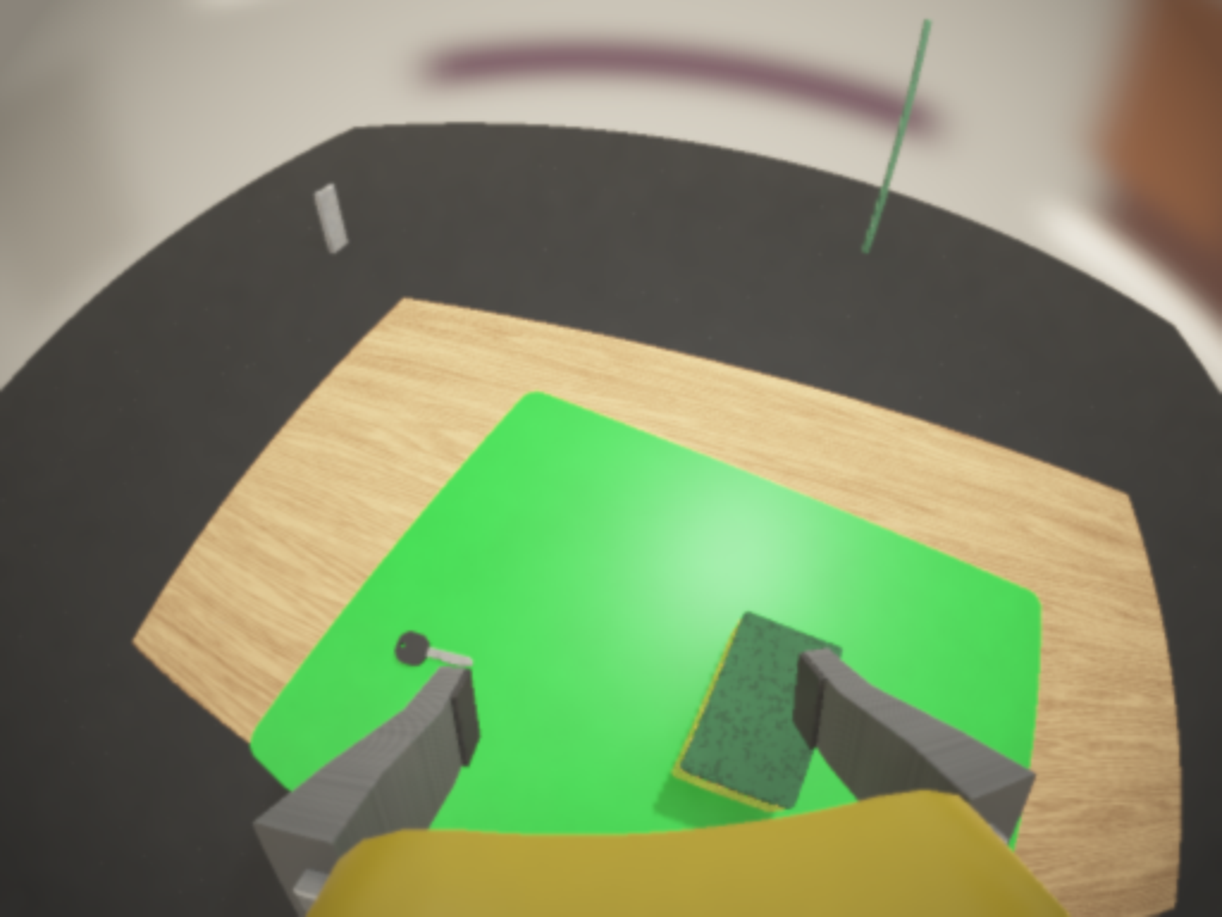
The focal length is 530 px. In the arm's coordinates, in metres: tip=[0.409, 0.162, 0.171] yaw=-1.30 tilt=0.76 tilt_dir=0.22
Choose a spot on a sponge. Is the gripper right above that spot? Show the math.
Sponge: pixel (753, 719)
Going straight down, the gripper lands at: (610, 777)
Gap right in the picture ≈ 0.085 m
Gap up in the picture ≈ 0.025 m
Picture right, in the arm's axes = (cos(yaw), sin(yaw)) = (cos(-1.30), sin(-1.30)) = (0.267, -0.964)
Picture up, in the arm's axes = (-sin(yaw), cos(yaw)) = (0.964, 0.267)
Move = gap right × picture right + gap up × picture up = 0.085 × (0.267, -0.964) + 0.025 × (0.964, 0.267) = (0.047, -0.075) m
Goal = tip + move = (0.409, 0.162) + (0.047, -0.075) = (0.456, 0.087) m
Length of the move = √(0.047² + (-0.075)²) = 0.089 m
Lined up (within 0.02 m)? 0.089 ≥ 0.02, so no
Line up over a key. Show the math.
Key: pixel (423, 650)
Going straight down, the gripper lands at: (610, 777)
Gap right in the picture ≈ -0.127 m
Gap up in the picture ≈ 0.083 m
Picture right, in the arm's axes = (cos(yaw), sin(yaw)) = (cos(-1.30), sin(-1.30)) = (0.267, -0.964)
Picture up, in the arm's axes = (-sin(yaw), cos(yaw)) = (0.964, 0.267)
Move = gap right × picture right + gap up × picture up = -0.127 × (0.267, -0.964) + 0.083 × (0.964, 0.267) = (0.046, 0.145) m
Goal = tip + move = (0.409, 0.162) + (0.046, 0.145) = (0.455, 0.307) m
Length of the move = √(0.046² + 0.145²) = 0.152 m
Lined up to begin with (within 0.02 m)? 0.152 ≥ 0.02, so no
